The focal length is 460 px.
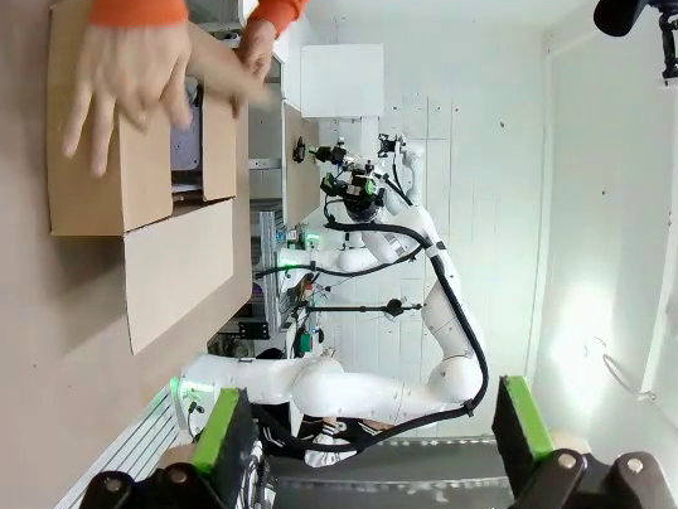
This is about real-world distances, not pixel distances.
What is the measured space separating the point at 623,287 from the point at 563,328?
822 mm

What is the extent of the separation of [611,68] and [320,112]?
168.1 centimetres

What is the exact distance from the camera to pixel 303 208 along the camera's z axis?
7.778 feet

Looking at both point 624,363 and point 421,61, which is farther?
point 421,61

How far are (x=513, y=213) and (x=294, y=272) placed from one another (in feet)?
6.41

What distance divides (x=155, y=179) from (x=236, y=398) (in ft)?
1.28

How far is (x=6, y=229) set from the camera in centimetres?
34.9

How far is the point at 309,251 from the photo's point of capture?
212.6 cm

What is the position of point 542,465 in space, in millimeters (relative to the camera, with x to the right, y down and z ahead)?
(46, 47, 88)

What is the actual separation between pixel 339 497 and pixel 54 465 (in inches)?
127.40

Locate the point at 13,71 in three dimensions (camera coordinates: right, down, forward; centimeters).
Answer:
(-31.0, -17.4, 33.2)

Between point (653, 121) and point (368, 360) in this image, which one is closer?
point (653, 121)

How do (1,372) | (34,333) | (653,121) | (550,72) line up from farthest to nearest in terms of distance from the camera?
(550,72) > (653,121) > (34,333) > (1,372)

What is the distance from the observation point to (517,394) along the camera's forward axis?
12.2cm

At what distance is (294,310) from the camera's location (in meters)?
2.36

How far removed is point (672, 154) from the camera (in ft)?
5.53

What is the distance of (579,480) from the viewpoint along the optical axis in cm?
8.2

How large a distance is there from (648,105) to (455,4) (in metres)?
1.41

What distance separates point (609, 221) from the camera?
7.675 feet

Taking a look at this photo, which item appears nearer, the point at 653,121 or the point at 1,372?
the point at 1,372

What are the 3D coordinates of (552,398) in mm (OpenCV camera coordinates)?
(1588, 1076, 3040)

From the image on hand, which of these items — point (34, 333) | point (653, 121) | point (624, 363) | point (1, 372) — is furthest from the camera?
point (624, 363)

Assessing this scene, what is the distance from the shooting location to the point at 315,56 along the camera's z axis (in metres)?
2.27
